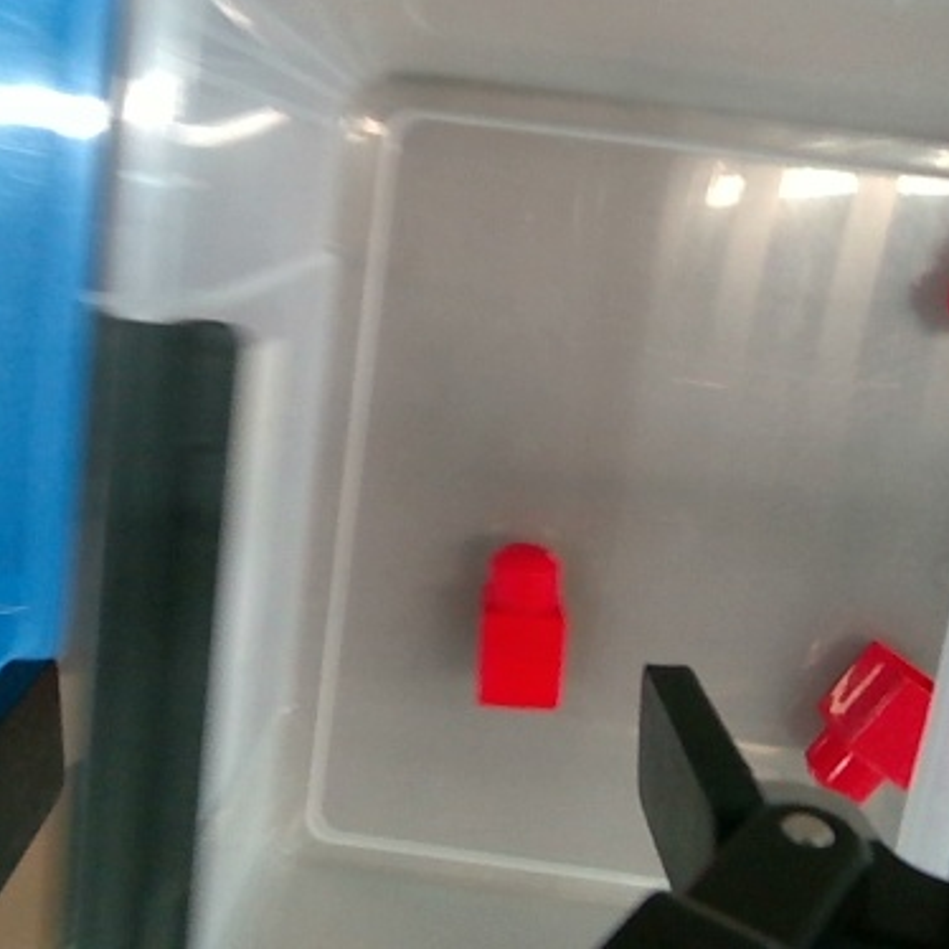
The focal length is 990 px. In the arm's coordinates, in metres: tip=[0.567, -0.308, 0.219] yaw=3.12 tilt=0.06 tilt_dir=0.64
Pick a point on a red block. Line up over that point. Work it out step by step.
Red block: at (523, 625)
Going straight down, the gripper lands at: (414, 435)
Gap right in the image ≈ 0.040 m
Gap up in the image ≈ -0.064 m
Image right, in the arm's axes = (cos(yaw), sin(yaw)) = (cos(3.12), sin(3.12)) = (-1.000, 0.022)
Image up, in the arm's axes = (-sin(yaw), cos(yaw)) = (-0.022, -1.000)
Move = gap right × image right + gap up × image up = 0.040 × (-1.000, 0.022) + (-0.064) × (-0.022, -1.000) = (-0.039, 0.065) m
New position = tip + move = (0.567, -0.308) + (-0.039, 0.065) = (0.528, -0.243) m
Length of the move = √((-0.039)² + 0.065²) = 0.076 m
Lined up already (within 0.02 m)? 0.076 ≥ 0.02, so no
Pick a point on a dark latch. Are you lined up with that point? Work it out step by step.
Dark latch: at (156, 572)
Going straight down, the gripper lands at: (414, 435)
Gap right in the image ≈ -0.050 m
Gap up in the image ≈ 0.006 m, after correcting for the viewing angle (in raw pixels, the point is below the landing spot)
Image right, in the arm's axes = (cos(yaw), sin(yaw)) = (cos(3.12), sin(3.12)) = (-1.000, 0.022)
Image up, in the arm's axes = (-sin(yaw), cos(yaw)) = (-0.022, -1.000)
Move = gap right × image right + gap up × image up = -0.050 × (-1.000, 0.022) + 0.006 × (-0.022, -1.000) = (0.050, -0.007) m
New position = tip + move = (0.567, -0.308) + (0.050, -0.007) = (0.617, -0.315) m
Length of the move = √(0.050² + (-0.007)²) = 0.050 m
Lined up (within 0.02 m)? 0.050 ≥ 0.02, so no
